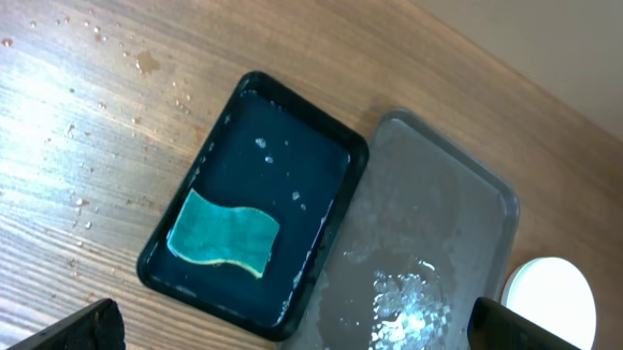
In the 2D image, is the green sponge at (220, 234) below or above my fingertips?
Above

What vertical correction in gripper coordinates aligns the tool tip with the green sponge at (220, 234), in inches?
Down by 5.3 inches

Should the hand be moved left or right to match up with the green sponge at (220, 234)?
Left

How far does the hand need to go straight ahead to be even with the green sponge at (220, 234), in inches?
9.9 inches

